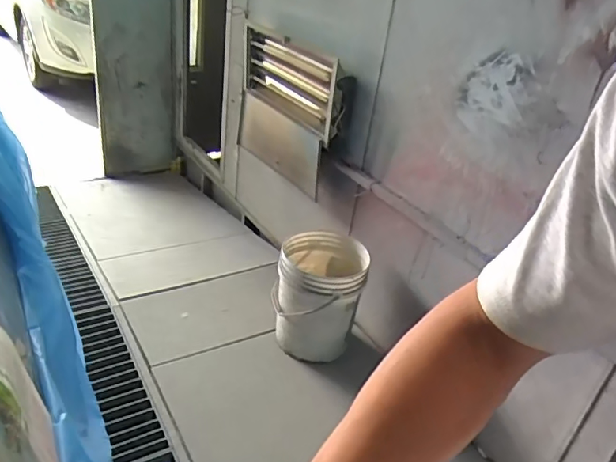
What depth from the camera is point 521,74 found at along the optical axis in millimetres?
1304

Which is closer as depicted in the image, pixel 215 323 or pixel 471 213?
pixel 471 213

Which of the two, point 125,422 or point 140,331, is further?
point 140,331

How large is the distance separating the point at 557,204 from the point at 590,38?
101.7 centimetres

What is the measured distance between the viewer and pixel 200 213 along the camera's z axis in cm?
272.7

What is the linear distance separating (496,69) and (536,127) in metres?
0.19

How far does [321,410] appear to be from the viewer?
1.64 m

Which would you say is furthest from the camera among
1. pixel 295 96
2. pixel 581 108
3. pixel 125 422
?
pixel 295 96

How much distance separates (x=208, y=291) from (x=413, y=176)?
0.92 meters

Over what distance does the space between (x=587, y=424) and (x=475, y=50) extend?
976mm

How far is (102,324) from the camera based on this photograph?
175.1cm

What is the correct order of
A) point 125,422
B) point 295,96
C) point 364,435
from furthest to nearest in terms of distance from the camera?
point 295,96 → point 125,422 → point 364,435

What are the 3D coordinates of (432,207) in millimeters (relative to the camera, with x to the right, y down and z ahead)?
(373, -70, 1603)

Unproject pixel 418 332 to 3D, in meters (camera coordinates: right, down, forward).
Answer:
(0.086, 0.079, 0.412)

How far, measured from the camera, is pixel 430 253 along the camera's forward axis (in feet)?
5.37

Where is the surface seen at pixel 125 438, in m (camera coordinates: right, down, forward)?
(-0.504, 0.573, 1.407)

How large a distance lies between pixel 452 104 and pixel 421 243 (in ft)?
1.41

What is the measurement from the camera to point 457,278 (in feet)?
5.18

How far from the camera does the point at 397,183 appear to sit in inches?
68.72

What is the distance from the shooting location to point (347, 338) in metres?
1.82

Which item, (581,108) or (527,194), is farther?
(527,194)

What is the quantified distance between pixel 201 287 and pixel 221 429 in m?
0.66

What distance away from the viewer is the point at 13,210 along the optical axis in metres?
0.78
